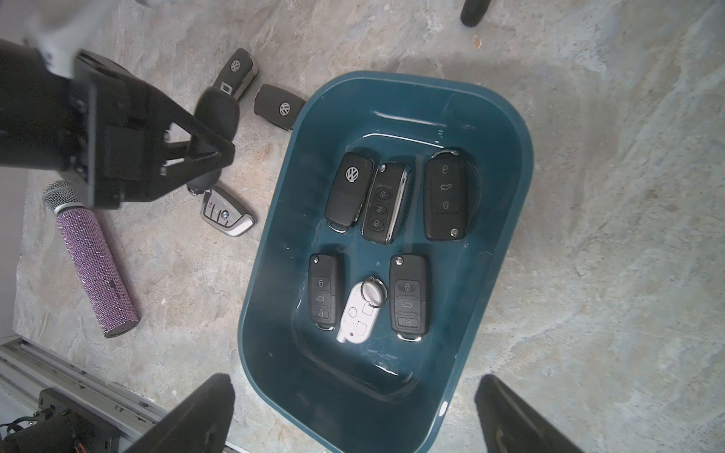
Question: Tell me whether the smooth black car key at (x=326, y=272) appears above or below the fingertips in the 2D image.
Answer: above

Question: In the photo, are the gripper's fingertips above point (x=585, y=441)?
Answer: yes

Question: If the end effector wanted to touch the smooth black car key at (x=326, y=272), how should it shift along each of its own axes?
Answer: left by 2.6 centimetres, down by 4.5 centimetres, forward by 13.8 centimetres

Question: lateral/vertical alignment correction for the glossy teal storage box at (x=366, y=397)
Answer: right by 1.2 centimetres, down by 13.4 centimetres

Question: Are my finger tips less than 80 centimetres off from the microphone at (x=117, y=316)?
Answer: yes

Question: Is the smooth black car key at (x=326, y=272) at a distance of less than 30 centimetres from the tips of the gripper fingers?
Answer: yes

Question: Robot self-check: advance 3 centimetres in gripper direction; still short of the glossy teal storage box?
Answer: yes

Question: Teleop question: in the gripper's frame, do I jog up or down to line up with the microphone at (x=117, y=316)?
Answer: down

